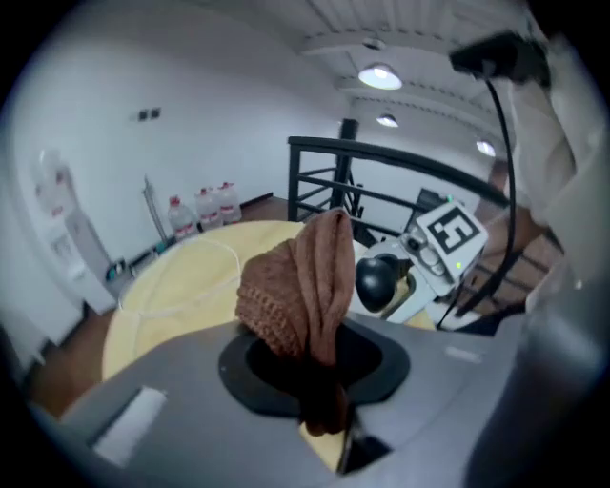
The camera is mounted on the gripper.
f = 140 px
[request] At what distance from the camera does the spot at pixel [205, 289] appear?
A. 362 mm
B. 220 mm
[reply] B
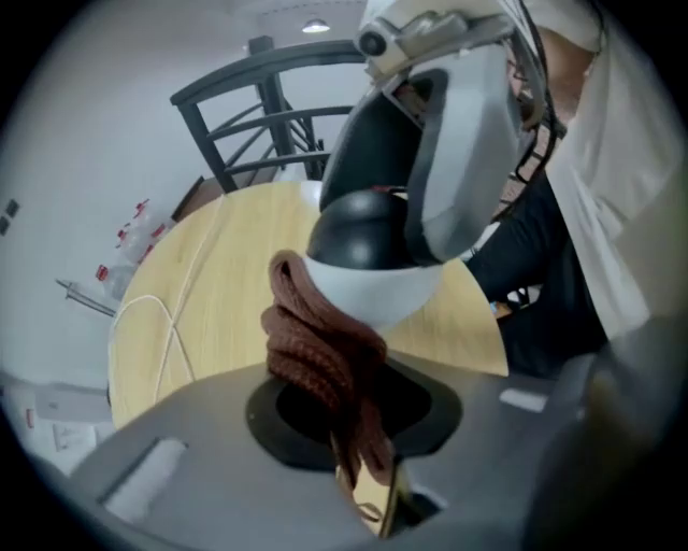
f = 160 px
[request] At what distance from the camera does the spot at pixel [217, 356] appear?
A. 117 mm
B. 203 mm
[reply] A
